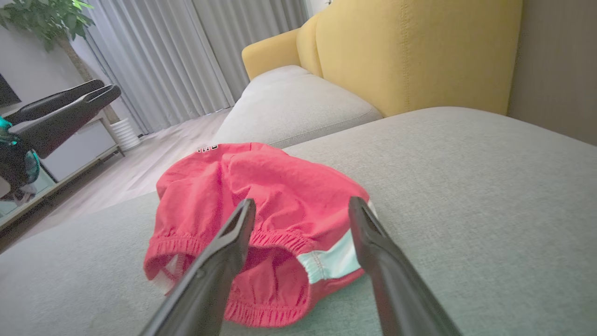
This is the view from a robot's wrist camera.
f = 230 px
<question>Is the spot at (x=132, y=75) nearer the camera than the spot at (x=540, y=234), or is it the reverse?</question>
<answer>the spot at (x=540, y=234)</answer>
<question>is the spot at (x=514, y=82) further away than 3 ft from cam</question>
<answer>no</answer>
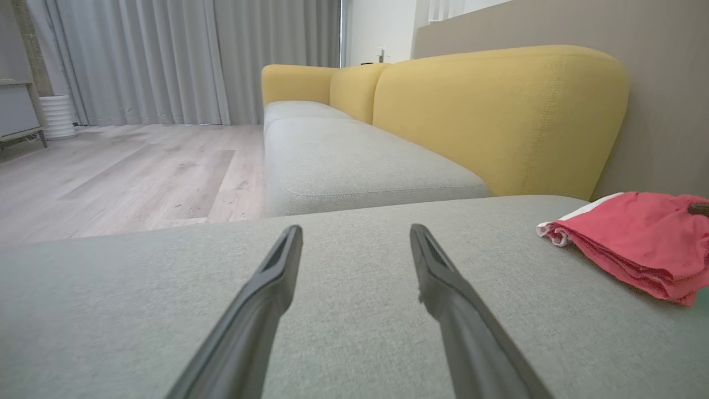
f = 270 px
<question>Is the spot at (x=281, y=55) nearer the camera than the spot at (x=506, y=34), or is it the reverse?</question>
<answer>the spot at (x=506, y=34)</answer>
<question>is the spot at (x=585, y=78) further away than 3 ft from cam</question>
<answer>no</answer>
